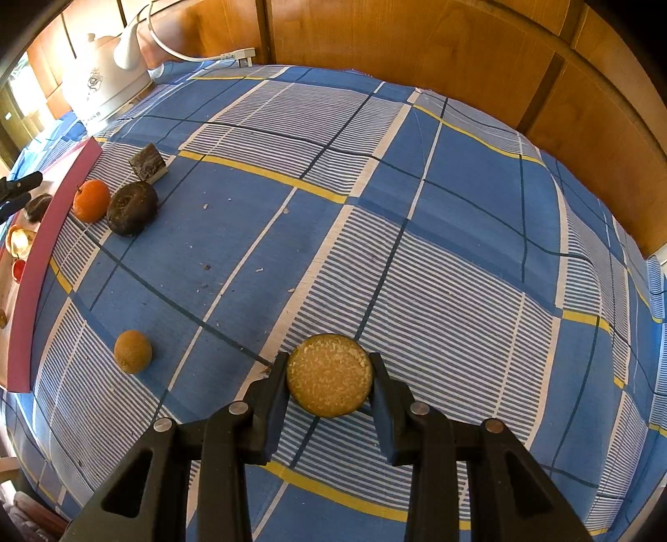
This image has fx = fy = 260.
- quick q: the point at x=318, y=312 under 57 mm from the cam? Return a boolean.
- False
- quick q: the point at x=294, y=114 under 400 mm from the cam? Return a boolean.
- True
- quick q: the point at x=483, y=240 under 190 mm from the cam? Return a boolean.
- True
- quick q: the point at x=339, y=288 under 200 mm from the cam? Return a boolean.
- True
